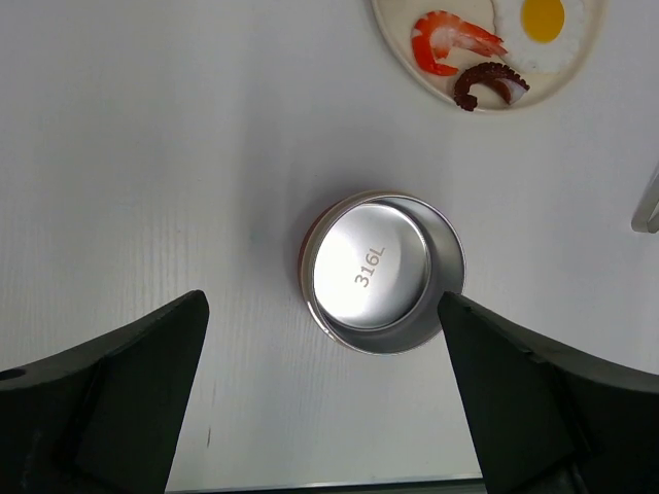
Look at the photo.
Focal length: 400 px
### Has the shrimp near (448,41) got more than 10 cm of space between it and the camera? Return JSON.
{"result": true}

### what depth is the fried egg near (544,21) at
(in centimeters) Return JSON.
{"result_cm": 32.2}

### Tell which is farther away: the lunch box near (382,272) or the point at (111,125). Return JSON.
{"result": "lunch box near (382,272)"}

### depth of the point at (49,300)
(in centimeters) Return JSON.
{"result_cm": 27.2}

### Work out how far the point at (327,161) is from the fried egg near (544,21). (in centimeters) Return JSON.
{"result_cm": 21.2}

